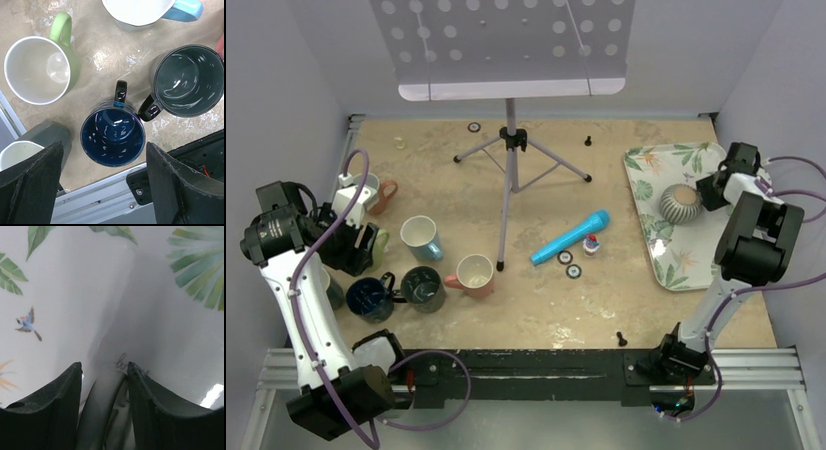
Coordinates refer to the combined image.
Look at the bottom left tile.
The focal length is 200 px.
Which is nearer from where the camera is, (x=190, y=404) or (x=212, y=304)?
(x=190, y=404)

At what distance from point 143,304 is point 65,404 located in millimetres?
91

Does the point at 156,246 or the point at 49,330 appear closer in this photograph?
the point at 156,246

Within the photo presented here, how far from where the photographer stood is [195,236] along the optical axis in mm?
119

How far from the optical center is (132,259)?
0.135 m

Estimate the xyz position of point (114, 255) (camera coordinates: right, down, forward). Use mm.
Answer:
(2, -56, 138)

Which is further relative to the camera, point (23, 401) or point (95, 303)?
point (95, 303)

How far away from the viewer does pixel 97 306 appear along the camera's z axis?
0.154m

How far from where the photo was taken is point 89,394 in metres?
0.178

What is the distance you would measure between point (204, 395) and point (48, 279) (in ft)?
0.488

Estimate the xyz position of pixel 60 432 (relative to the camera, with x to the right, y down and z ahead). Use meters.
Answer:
(-0.018, 0.032, 0.068)

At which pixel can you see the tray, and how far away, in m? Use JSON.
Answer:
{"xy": [45, 295], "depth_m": 0.168}

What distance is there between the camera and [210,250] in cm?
11.8

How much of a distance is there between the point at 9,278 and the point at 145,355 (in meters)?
0.134

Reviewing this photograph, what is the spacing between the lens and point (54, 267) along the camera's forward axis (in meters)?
0.156

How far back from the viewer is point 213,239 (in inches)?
4.57

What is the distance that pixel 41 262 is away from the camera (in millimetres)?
159

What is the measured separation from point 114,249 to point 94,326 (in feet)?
0.193
